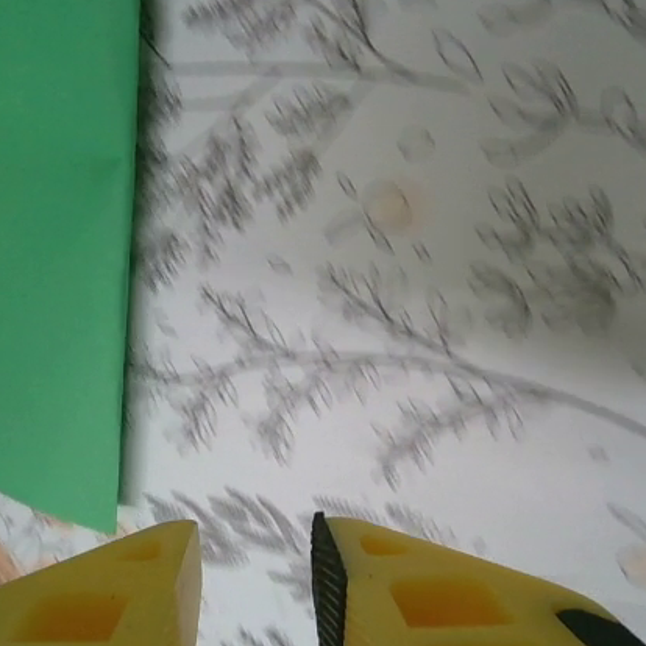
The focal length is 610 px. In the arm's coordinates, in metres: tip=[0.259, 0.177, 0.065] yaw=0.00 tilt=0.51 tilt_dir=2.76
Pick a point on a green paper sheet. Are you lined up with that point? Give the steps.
Green paper sheet: pixel (21, 28)
Going straight down, the gripper lands at: (366, 413)
Gap right in the picture ≈ -0.091 m
Gap up in the picture ≈ 0.091 m
Picture right, in the arm's axes = (cos(yaw), sin(yaw)) = (cos(0.00), sin(0.00)) = (1.000, 0.000)
Picture up, in the arm's axes = (-sin(yaw), cos(yaw)) = (0.000, 1.000)
Move = gap right × picture right + gap up × picture up = -0.091 × (1.000, 0.000) + 0.091 × (0.000, 1.000) = (-0.091, 0.091) m
Goal = tip + move = (0.259, 0.177) + (-0.091, 0.091) = (0.168, 0.268) m
Length of the move = √((-0.091)² + 0.091²) = 0.129 m
Lined up (within 0.02 m)? 0.129 ≥ 0.02, so no
